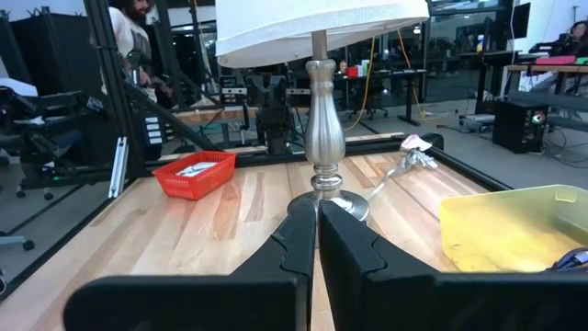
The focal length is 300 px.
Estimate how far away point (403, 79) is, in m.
4.42
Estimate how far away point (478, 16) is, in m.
4.11
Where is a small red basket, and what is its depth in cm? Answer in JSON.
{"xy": [188, 188], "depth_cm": 57.9}
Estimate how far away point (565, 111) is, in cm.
286.3
